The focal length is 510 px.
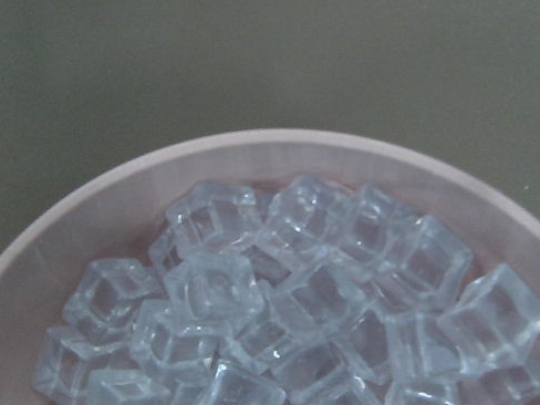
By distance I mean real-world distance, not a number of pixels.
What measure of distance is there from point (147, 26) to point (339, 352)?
16.3 centimetres

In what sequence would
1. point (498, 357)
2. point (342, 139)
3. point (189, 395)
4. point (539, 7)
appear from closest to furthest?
point (342, 139), point (498, 357), point (189, 395), point (539, 7)

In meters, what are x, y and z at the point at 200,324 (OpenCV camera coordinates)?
(-0.024, 0.043, 0.184)

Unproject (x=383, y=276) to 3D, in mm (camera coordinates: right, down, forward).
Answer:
(40, 26, 178)

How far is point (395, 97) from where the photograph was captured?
22.5 cm

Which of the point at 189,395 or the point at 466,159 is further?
the point at 466,159

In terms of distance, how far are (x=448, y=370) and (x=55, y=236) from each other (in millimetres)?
133

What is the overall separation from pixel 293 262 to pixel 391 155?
0.207 ft

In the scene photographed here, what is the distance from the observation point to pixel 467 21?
0.728ft

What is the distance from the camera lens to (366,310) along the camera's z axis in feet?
0.612

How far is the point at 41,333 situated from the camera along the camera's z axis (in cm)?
18.5

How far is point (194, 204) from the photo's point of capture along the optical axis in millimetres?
181

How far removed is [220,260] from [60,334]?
64 millimetres

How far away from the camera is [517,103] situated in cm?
22.1

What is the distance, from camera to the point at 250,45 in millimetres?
230

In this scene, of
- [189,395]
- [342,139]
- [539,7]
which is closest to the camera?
[342,139]

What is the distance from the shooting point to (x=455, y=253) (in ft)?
0.561

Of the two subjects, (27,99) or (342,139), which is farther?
(27,99)

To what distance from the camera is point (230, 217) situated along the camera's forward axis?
0.599 ft

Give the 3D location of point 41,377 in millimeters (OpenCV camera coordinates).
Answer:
(-82, 63, 189)

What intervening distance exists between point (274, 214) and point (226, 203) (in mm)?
18

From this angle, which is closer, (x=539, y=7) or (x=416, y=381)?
(x=416, y=381)

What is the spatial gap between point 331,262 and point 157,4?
5.56 inches
